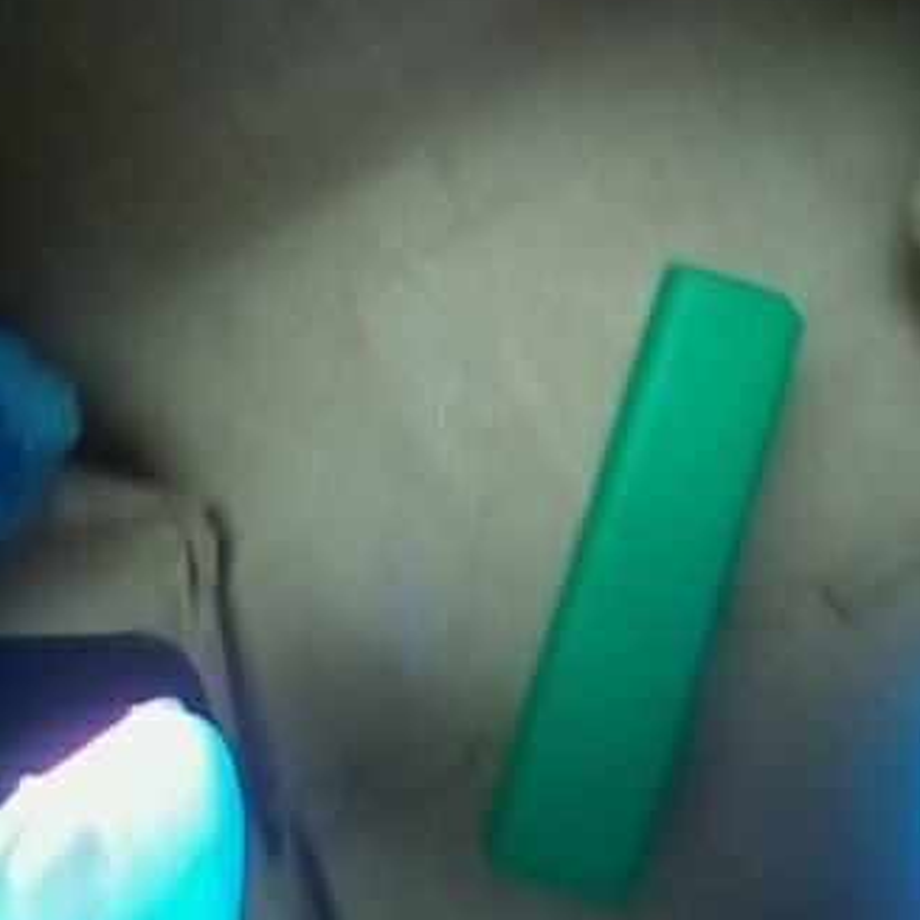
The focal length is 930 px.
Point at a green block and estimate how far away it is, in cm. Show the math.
Position in the image: (651, 575)
Endpoints: (553, 887), (741, 283)
Size in pixels = sqrt((741 - 553)^2 + (887 - 283)^2) = 633 px
Actual size ≈ 6.1 cm
Distance from the camera = focal length * actual size / size in pixels = 930 * 6.1 / 633 = 9.0 cm
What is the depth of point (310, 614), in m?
0.12
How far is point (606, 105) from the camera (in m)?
0.12
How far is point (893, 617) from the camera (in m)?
0.11
